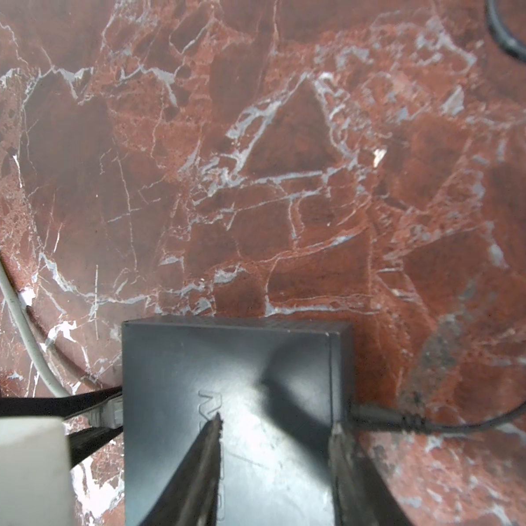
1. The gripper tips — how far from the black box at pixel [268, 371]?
19 mm
